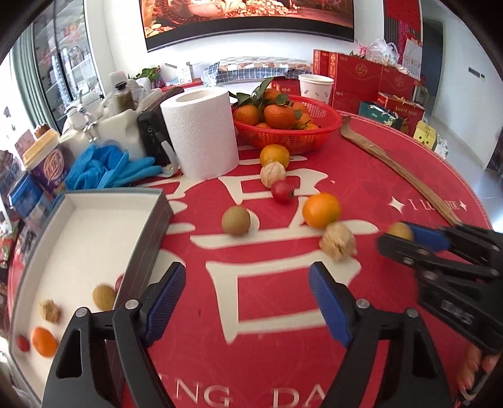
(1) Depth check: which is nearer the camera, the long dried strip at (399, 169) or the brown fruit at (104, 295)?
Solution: The brown fruit is closer.
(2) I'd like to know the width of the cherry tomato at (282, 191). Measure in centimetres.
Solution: Something like 2.2 centimetres.
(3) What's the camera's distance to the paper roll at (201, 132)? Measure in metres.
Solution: 0.186 metres or so.
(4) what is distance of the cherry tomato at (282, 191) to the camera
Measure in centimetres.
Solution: It's 18.6 centimetres away.
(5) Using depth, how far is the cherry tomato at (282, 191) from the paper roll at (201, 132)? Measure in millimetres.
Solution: Around 104 millimetres.
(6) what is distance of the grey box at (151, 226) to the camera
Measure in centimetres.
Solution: The grey box at (151, 226) sits about 15.2 centimetres away.
